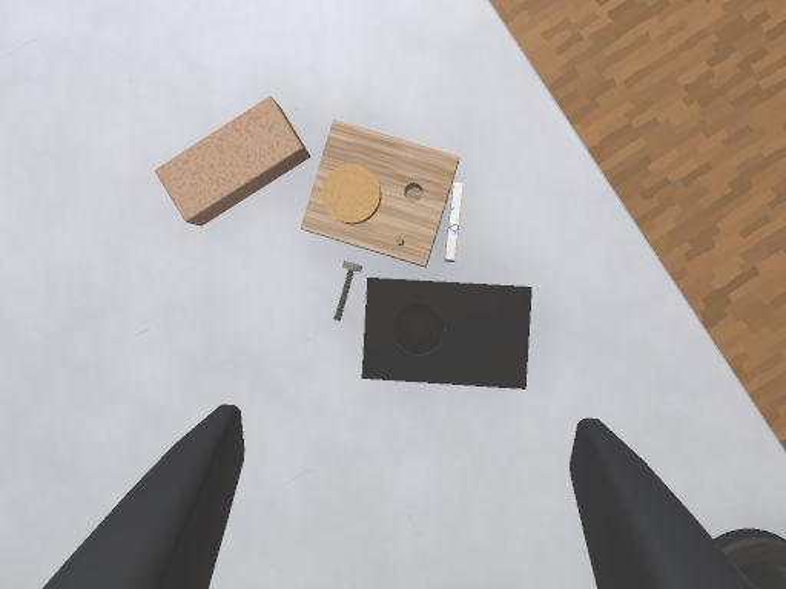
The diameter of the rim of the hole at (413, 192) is 13 mm.
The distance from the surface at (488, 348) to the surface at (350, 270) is 122 mm.
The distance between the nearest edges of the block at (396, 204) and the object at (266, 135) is 14 mm.
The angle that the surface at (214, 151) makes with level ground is 0°.
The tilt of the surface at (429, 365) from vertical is 90°.
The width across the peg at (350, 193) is 40 mm.
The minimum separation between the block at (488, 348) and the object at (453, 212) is 15 mm.
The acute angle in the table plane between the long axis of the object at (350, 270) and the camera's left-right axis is 74°.
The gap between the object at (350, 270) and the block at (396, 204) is 13 mm.
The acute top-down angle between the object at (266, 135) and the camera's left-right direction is 32°.
